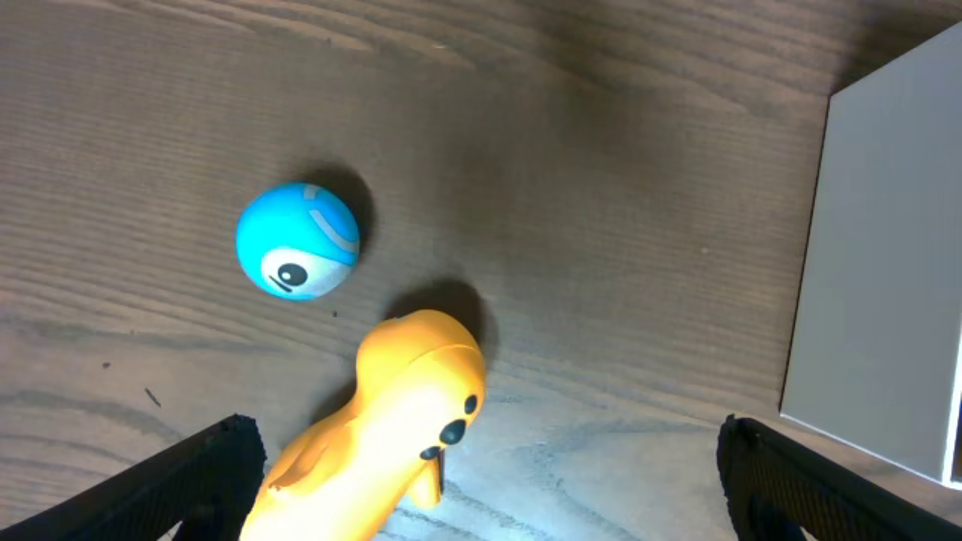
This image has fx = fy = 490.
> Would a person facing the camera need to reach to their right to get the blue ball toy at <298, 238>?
yes
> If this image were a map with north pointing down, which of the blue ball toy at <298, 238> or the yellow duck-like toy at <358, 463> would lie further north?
the yellow duck-like toy
